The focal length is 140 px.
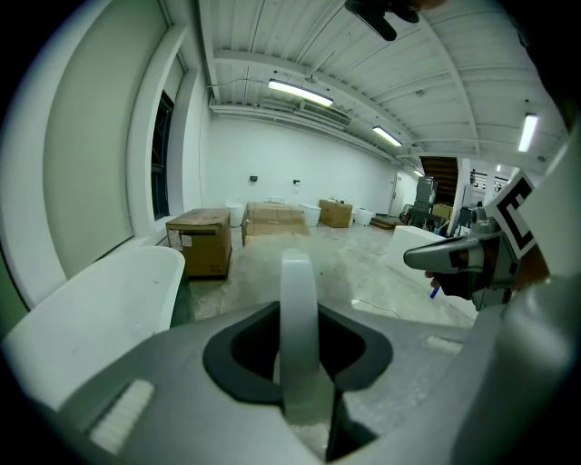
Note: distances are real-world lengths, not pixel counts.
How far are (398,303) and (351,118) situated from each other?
3.609m

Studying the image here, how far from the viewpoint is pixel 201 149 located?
6.416 feet

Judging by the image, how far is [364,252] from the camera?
2091 mm

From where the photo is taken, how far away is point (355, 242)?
253.7cm

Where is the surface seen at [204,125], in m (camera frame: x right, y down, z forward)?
(-1.602, -1.997, 1.850)

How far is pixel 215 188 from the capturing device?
2673 millimetres

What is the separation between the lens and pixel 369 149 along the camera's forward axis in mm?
3528

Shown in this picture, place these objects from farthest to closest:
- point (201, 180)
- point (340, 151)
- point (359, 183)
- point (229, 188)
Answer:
point (359, 183) → point (340, 151) → point (229, 188) → point (201, 180)

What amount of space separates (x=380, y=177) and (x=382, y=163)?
55.6cm

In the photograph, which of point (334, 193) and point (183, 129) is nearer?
point (183, 129)

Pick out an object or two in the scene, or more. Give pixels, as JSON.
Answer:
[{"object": "white handle", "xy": [299, 303]}]

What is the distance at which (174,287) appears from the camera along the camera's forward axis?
328 mm

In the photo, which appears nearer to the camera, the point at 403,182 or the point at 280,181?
the point at 280,181

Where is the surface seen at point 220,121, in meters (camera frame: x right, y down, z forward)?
(-1.559, -2.452, 2.242)

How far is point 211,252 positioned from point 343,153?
4.170m

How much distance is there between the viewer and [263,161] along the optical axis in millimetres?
2900

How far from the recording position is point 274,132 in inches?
108.45

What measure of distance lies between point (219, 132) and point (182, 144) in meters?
1.518
